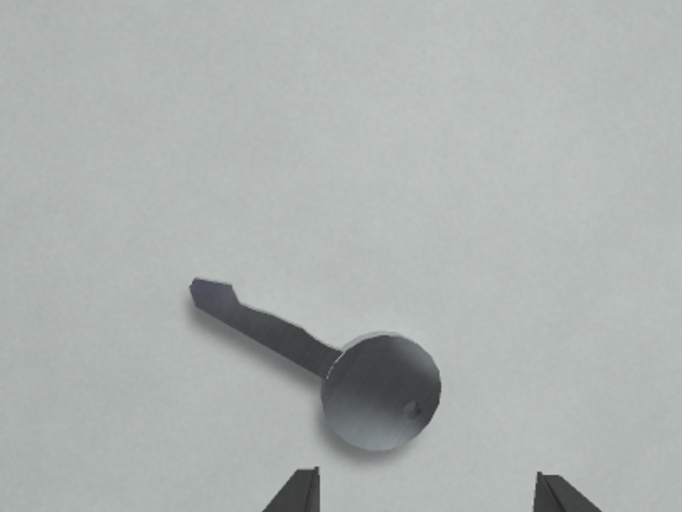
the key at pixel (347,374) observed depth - 11.1 cm
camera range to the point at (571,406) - 12.6 cm
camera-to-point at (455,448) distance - 12.2 cm
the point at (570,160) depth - 11.8 cm
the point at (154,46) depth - 10.1 cm
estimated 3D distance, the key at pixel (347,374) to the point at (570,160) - 6.7 cm
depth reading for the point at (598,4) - 11.4 cm
